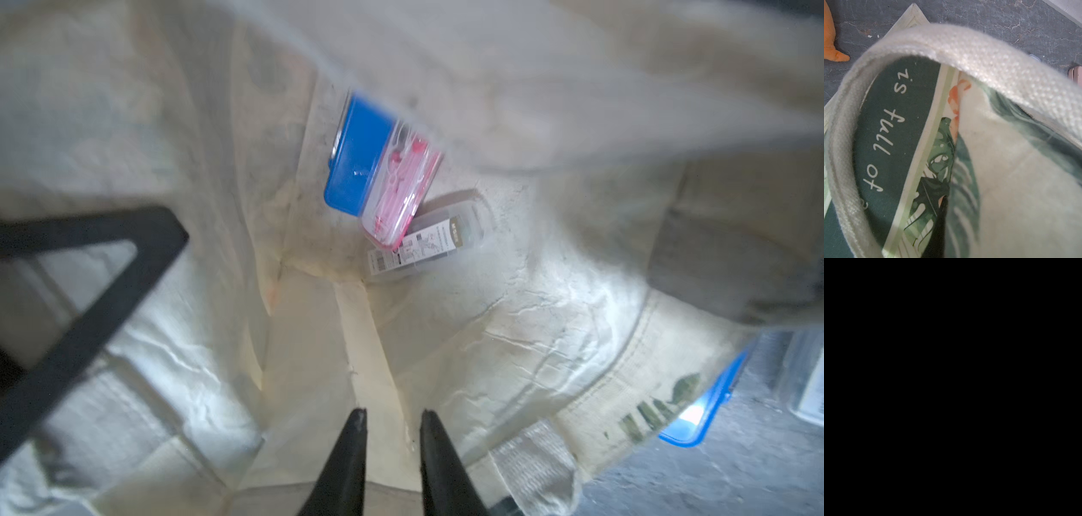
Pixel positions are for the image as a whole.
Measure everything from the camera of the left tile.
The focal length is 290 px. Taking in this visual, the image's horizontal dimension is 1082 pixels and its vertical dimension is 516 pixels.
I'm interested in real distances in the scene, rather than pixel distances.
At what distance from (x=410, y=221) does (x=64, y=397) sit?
0.698ft

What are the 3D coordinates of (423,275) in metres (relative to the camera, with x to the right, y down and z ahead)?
(0.019, 0.015, 0.254)

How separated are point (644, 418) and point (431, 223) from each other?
17.2 centimetres

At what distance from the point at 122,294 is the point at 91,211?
0.02 meters

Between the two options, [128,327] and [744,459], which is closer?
[128,327]

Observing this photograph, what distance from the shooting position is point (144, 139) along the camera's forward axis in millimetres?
92

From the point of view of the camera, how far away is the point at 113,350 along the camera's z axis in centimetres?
9.9

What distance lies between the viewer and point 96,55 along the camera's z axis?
0.08 meters

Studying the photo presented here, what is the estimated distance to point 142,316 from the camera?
0.10 meters

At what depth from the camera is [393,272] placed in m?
0.27

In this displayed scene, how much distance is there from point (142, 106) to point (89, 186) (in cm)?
2.7

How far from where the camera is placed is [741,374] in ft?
0.56

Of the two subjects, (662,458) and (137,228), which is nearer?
(137,228)

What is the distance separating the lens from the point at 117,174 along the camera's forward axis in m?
0.09

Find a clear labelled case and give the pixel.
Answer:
(428, 241)

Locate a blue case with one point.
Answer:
(352,156)

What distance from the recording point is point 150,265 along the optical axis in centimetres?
9.5

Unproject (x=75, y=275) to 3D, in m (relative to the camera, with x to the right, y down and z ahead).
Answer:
(-0.094, 0.005, 0.083)

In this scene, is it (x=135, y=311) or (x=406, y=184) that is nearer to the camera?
(x=135, y=311)
